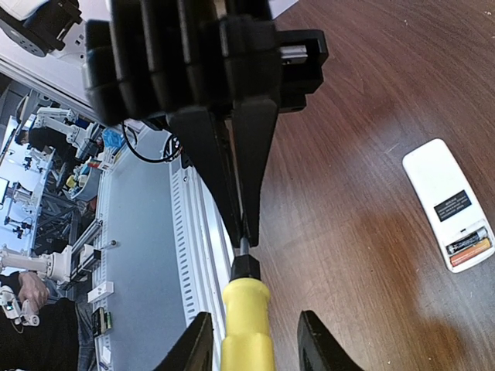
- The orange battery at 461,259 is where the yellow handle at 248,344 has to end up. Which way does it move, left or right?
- Right.
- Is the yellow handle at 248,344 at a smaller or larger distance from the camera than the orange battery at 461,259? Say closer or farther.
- Closer.
